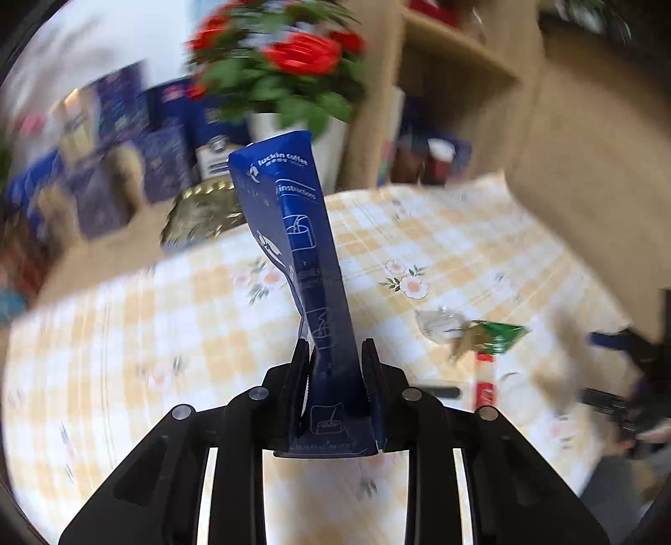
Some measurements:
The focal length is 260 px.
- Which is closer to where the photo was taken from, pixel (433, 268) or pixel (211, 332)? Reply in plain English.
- The nearer one is pixel (211, 332).
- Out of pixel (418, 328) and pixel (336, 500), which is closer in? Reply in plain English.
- I'd say pixel (336, 500).
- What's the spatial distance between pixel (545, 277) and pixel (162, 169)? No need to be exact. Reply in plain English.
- Estimated: 775 mm.
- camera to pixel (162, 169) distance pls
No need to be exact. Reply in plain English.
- It's about 411 mm away.
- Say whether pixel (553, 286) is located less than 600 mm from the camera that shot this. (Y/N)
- Y.
